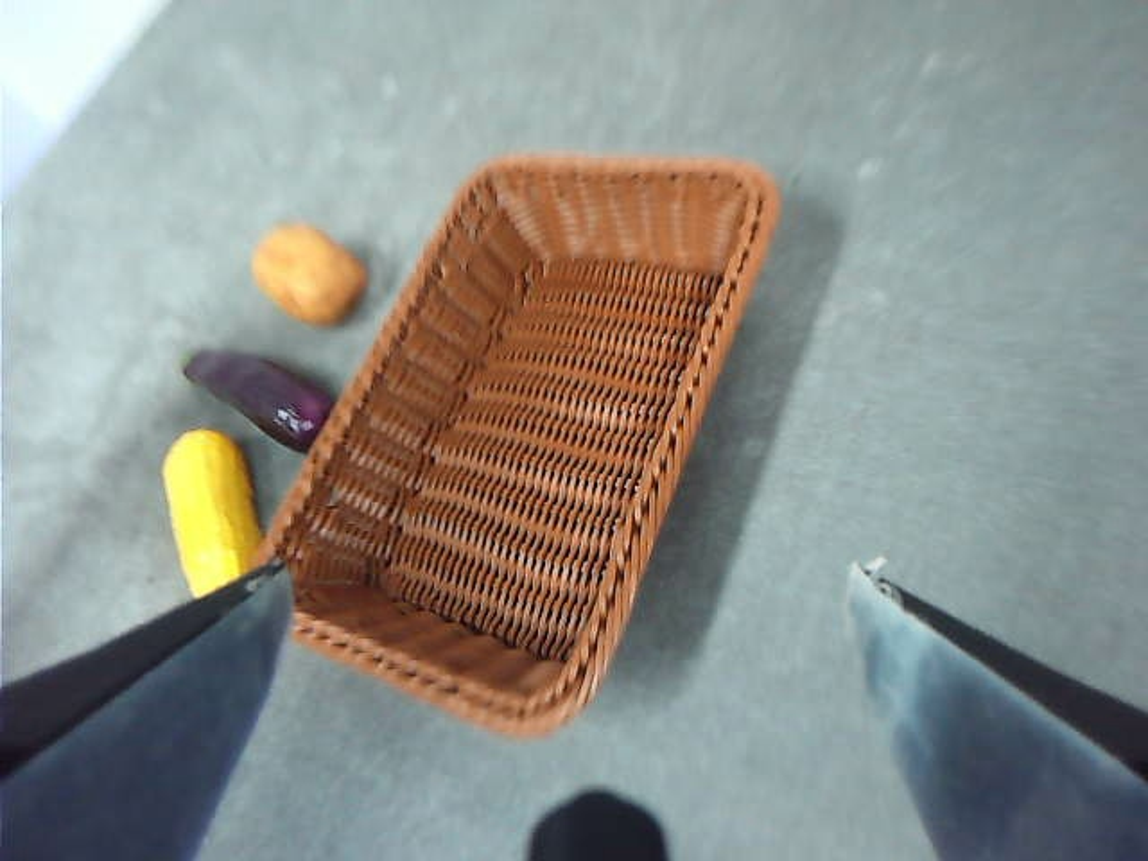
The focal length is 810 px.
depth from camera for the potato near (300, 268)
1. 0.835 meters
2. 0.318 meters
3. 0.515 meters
3
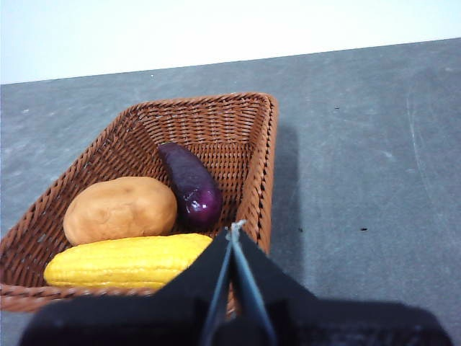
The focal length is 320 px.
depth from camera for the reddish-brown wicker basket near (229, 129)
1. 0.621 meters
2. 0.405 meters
2
